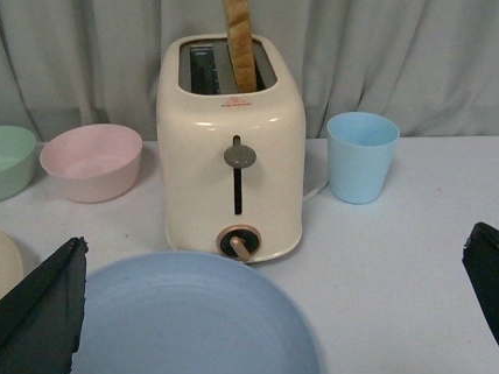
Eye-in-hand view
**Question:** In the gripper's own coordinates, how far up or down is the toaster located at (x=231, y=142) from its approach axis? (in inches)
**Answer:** Move the gripper 4.6 in down.

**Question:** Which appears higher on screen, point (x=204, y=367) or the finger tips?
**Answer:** In the picture, the finger tips appear higher than point (x=204, y=367).

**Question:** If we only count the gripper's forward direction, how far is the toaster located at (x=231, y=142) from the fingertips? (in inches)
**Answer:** I'd say 9.2 in.

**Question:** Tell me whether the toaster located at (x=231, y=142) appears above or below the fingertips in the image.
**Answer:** In the image, the toaster located at (x=231, y=142) is above the fingertips.

